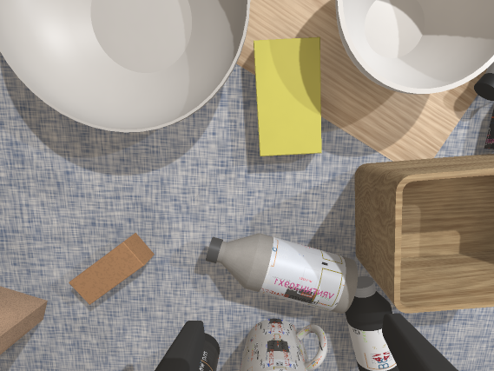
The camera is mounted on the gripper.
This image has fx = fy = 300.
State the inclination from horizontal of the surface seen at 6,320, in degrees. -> 90 deg
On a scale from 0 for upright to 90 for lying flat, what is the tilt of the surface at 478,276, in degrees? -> 0 deg
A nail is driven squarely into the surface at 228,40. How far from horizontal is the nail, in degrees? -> 48 deg
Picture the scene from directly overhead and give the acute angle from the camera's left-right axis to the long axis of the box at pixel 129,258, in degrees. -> 37 deg
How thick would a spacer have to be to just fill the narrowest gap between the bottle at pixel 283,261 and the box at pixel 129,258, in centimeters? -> 7.5 cm
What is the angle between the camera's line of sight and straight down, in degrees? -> 9 deg
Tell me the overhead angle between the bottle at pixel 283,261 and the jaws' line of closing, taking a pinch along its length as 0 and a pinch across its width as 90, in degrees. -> 18 deg
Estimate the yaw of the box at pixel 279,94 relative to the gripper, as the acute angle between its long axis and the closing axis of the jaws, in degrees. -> 89 deg
